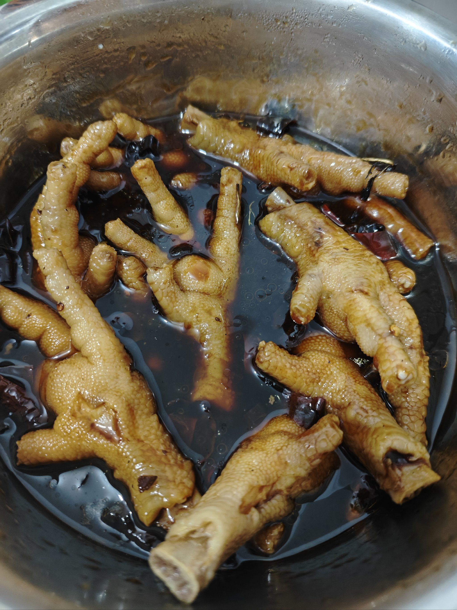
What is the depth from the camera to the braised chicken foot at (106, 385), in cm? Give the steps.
Edge pixels: (35, 253), (190, 496)
Actual size parallel to the image plane: about 11.0 cm
Size in the image = sqrt((190 - 35)^2 + (496 - 253)^2) = 288 px
Focal length: about 420 px
Depth = focal length * actual size / size in the image = 420 * 11.0 / 288 = 16.0 cm
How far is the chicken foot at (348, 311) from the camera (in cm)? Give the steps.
Edge pixels: (276, 188), (425, 444)
Actual size parallel to the image plane: about 12.6 cm
Size in the image = sqrt((425 - 276)^2 + (444 - 188)^2) = 296 px
Depth = focal length * actual size / size in the image = 420 * 12.6 / 296 = 17.9 cm
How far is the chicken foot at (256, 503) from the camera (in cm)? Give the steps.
Edge pixels: (159, 579), (332, 414)
Actual size parallel to the image plane: about 8.2 cm
Size in the image = sqrt((332 - 159)^2 + (579 - 414)^2) = 239 px
Depth = focal length * actual size / size in the image = 420 * 8.2 / 239 = 14.4 cm
